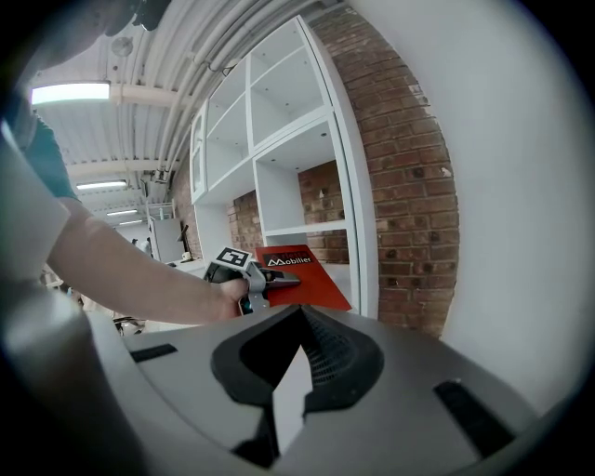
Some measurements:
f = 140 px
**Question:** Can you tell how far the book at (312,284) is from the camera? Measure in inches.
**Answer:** 12.9in.

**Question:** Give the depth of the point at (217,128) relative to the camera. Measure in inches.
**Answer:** Maybe 21.7in.

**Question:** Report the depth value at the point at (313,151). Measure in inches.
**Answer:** Maybe 15.5in.

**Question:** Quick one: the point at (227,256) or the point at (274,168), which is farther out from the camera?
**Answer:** The point at (274,168) sits farther back.

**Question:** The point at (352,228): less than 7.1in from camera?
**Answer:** No.

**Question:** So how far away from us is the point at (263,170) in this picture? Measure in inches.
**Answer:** 16.7in, roughly.

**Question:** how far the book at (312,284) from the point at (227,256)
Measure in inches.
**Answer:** Looks like 8.0in.

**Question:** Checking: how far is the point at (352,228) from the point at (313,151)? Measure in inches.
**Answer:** Around 11.3in, point to point.

